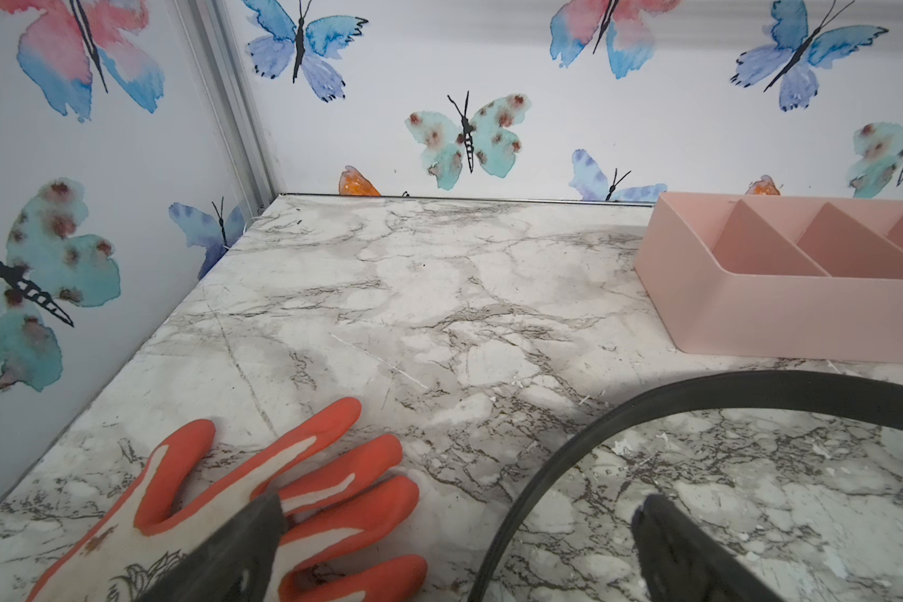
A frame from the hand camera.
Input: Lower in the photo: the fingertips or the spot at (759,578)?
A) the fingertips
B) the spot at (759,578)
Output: B
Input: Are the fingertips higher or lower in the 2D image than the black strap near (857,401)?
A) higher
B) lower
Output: B
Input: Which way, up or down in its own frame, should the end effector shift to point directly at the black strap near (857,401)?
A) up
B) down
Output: B
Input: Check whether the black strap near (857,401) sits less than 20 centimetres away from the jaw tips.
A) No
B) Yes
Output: A
